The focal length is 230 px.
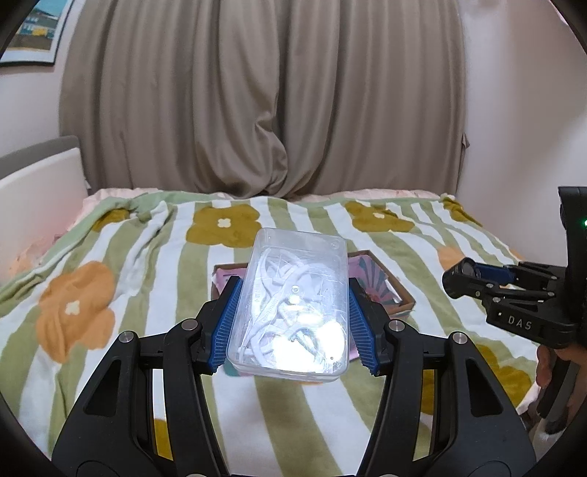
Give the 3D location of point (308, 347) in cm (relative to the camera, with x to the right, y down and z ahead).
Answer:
(0.7, 4.8, 9.4)

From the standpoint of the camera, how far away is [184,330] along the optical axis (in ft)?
0.25

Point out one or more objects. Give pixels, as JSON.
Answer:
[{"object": "cardboard box", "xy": [400, 294]}]

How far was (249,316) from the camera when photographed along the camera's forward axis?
0.332 feet

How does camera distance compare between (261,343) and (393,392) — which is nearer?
(393,392)

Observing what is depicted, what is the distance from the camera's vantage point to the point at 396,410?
44 mm

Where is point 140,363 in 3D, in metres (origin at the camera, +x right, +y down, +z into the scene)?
(-0.061, 0.049, 0.064)

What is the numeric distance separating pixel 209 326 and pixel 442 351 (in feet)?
0.31

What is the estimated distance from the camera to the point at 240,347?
0.305 ft

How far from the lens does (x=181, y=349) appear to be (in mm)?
65

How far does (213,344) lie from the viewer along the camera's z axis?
2.96 inches

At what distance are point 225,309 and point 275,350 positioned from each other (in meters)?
0.03

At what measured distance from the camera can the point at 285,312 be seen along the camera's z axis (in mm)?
102

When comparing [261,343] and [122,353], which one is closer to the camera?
[122,353]

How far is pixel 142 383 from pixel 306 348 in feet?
0.24

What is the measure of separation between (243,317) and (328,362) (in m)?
0.04

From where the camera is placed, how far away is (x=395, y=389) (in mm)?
51
